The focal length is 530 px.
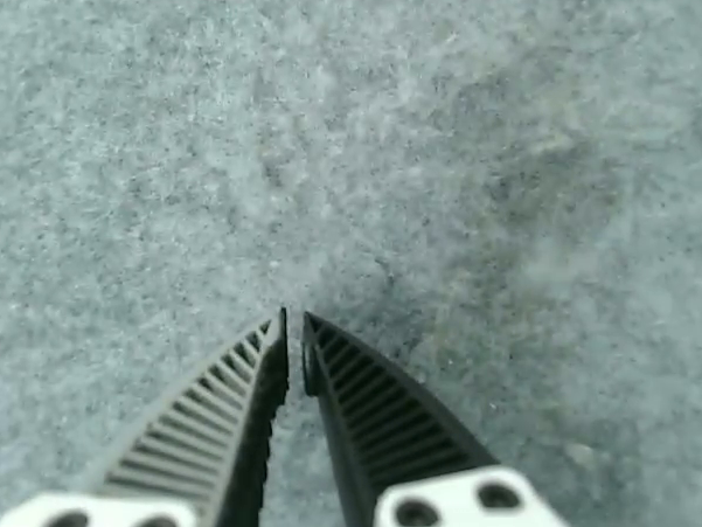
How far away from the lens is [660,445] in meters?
0.148

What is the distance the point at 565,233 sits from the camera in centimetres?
15.7

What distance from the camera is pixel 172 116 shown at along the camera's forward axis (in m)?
0.163

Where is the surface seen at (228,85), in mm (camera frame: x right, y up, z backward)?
(-38, 55, -164)

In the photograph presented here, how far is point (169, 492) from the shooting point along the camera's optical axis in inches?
3.12

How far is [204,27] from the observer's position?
0.552ft

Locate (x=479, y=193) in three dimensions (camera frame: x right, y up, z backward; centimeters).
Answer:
(3.9, 2.1, -15.9)

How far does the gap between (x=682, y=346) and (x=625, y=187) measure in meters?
0.049

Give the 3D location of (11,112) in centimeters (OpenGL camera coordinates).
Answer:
(-10.8, 4.8, -16.8)

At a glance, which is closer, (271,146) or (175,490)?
(175,490)

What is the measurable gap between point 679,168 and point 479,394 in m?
0.090

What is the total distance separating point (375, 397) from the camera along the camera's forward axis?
100 mm

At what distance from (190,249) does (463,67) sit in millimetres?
100

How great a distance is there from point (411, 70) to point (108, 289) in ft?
0.371

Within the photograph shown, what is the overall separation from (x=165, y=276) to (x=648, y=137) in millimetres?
151

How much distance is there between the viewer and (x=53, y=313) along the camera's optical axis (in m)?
0.155

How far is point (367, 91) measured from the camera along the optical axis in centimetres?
16.3

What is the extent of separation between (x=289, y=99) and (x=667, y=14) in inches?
4.83

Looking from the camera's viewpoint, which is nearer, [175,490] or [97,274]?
[175,490]

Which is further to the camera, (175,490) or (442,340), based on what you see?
(442,340)

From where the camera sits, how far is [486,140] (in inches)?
6.34
